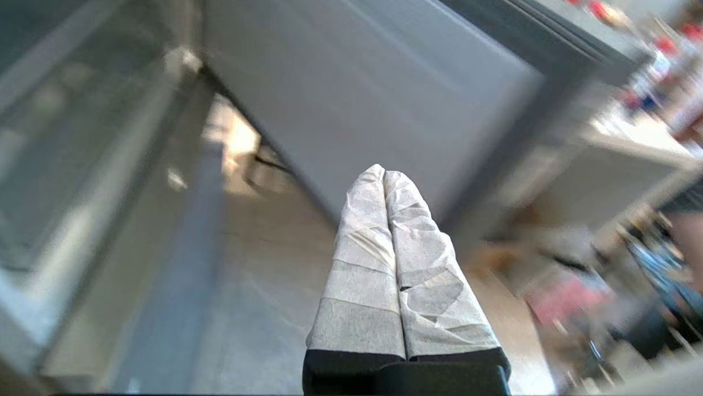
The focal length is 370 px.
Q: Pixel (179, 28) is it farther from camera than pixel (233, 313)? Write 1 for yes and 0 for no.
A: 0
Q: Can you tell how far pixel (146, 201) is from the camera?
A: 521 mm.
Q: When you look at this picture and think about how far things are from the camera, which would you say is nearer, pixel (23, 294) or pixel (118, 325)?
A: Pixel (23, 294).
